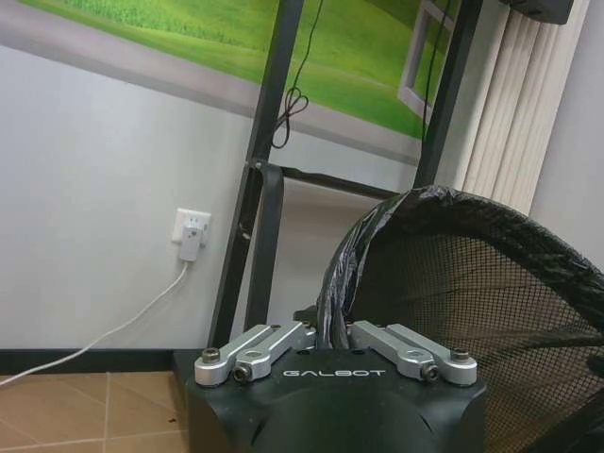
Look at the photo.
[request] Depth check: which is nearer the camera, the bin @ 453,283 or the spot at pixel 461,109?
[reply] the bin @ 453,283
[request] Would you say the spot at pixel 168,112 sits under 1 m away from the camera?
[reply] yep
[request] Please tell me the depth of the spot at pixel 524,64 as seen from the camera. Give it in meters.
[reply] 1.105 m
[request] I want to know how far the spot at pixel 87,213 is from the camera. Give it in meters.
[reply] 0.830 m
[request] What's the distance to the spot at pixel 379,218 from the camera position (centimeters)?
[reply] 23.8 cm
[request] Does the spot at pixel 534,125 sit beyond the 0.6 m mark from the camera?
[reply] yep
